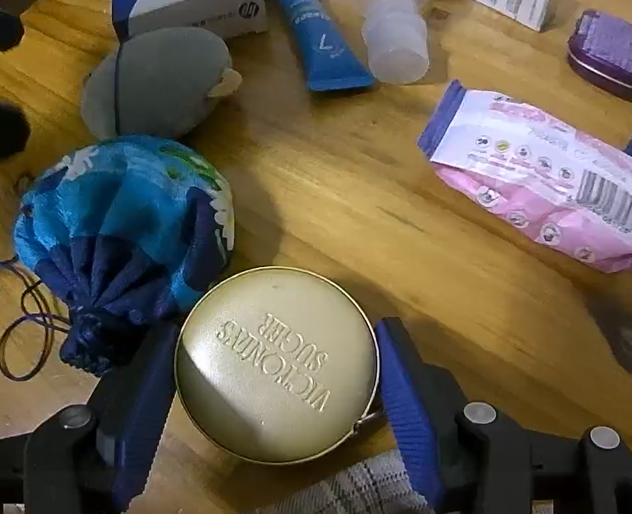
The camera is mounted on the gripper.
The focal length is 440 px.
What distance separates the wipes packet at <538, 174> from the camera in mm? 136 mm.
Need the closer of the counter at <453, 281> and the tube at <318, 30> to the camera. The counter.
Distance, the drawstring pouch at <123, 225> to the tube at <318, 30> in mm? 132 mm.
Check which of the round tin at <276, 365> and the spot at <81, 435> is farther from the camera. The round tin at <276, 365>.
What is the distance between the camera and the spot at <40, 322> in mm? 146 mm.
